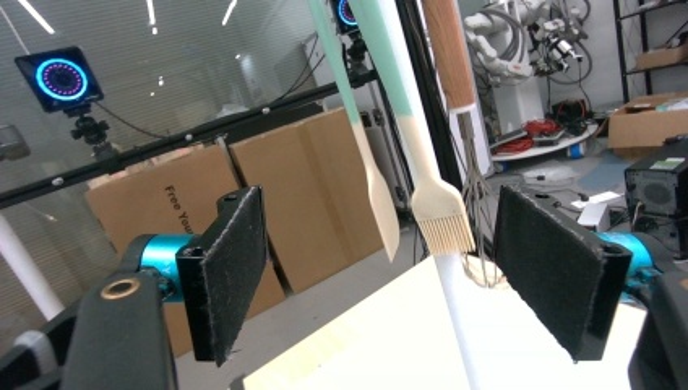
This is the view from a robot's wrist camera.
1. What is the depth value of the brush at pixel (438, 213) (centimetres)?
22.3
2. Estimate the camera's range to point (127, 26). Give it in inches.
91.8
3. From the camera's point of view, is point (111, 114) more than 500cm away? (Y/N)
N
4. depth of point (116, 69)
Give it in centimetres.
233.3
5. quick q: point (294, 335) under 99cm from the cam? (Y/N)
N
